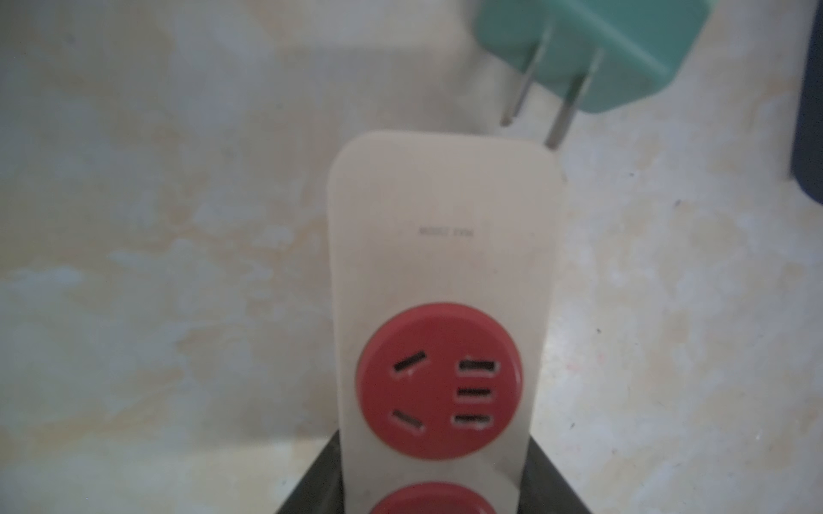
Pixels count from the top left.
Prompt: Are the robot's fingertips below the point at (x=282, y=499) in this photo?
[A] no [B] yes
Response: A

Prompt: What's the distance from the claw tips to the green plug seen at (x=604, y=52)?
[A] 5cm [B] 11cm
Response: B

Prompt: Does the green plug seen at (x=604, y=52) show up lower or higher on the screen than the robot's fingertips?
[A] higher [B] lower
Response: A

